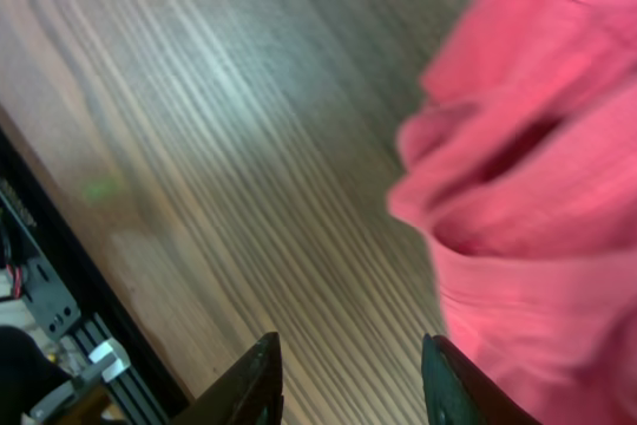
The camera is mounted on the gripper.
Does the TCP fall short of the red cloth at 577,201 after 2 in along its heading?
yes

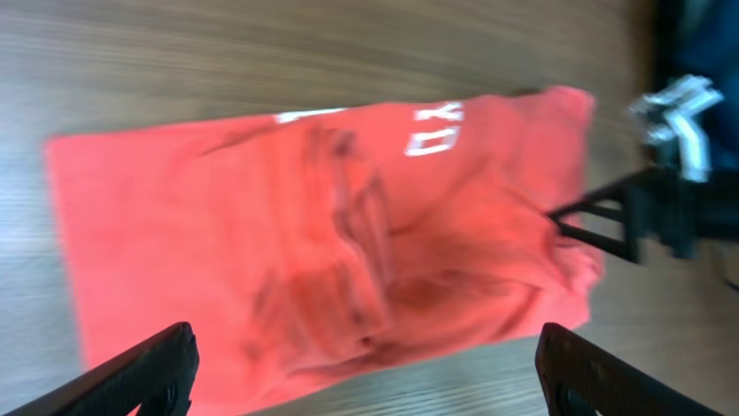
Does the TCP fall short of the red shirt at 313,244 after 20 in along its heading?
no

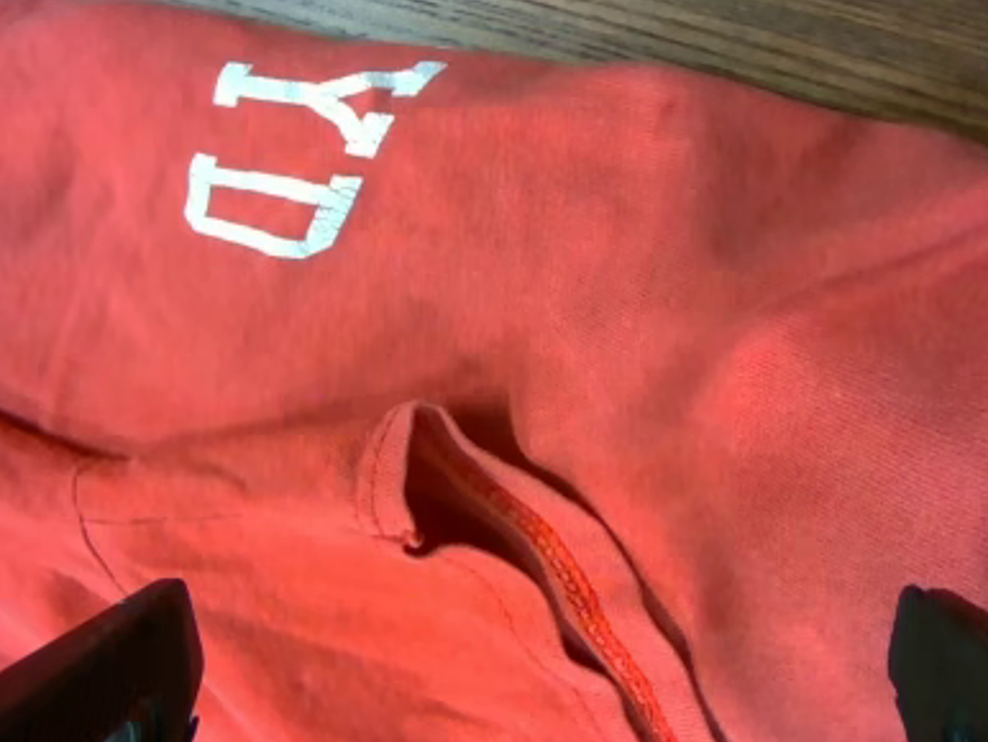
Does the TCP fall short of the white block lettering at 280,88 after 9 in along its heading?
no

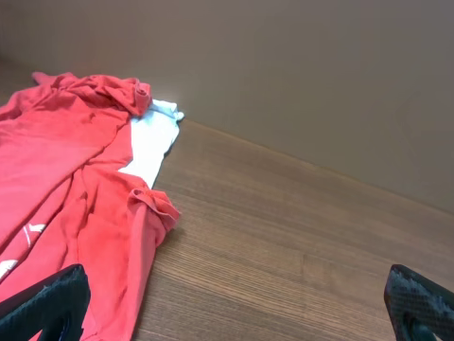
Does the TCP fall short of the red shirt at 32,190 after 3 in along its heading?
yes

